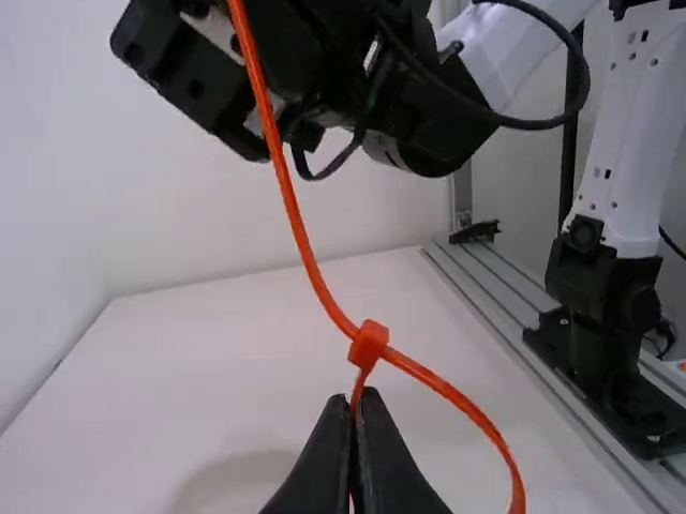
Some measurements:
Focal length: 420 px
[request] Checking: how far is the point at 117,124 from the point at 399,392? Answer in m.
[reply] 0.703 m
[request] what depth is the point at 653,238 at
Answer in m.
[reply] 0.357 m
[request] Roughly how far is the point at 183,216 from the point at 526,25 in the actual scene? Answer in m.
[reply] 0.756 m
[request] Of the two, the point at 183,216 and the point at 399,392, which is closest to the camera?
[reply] the point at 399,392
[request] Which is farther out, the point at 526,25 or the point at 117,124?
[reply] the point at 117,124
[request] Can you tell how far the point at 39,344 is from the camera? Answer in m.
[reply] 0.653 m
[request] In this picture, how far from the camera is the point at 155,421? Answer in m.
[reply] 0.517 m
